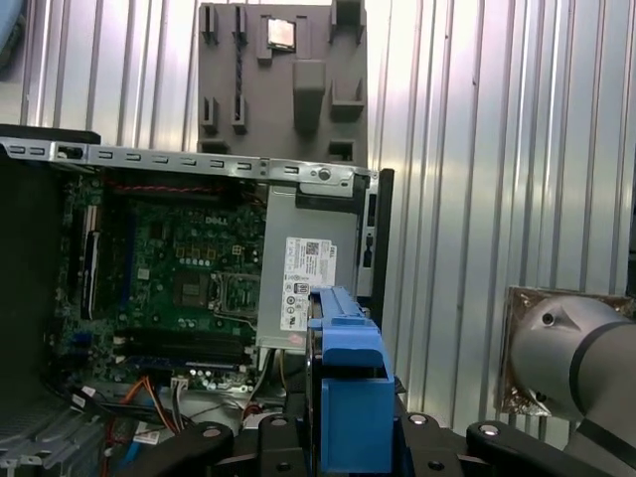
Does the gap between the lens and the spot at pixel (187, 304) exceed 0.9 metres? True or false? false
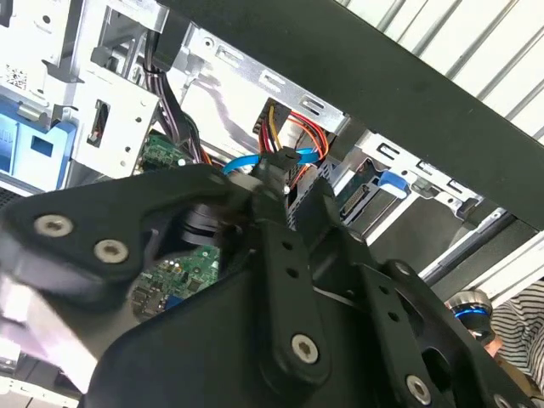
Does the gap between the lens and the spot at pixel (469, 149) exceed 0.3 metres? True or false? false
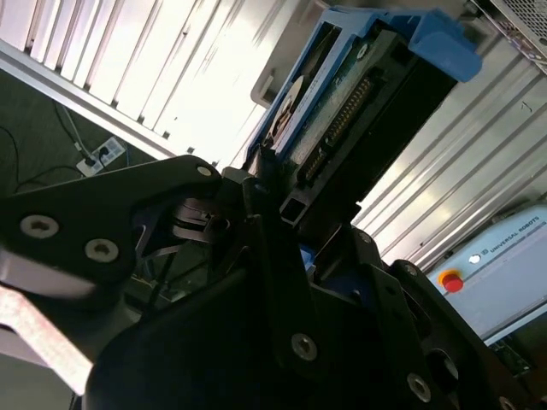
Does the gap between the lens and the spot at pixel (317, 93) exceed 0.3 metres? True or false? false
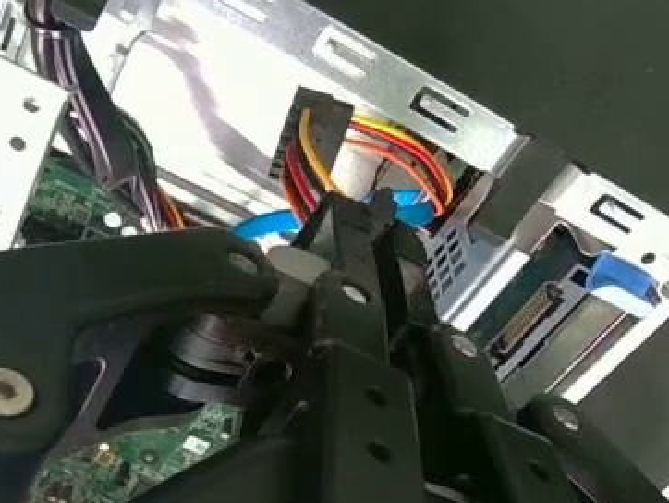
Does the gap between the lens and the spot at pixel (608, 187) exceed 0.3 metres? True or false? false
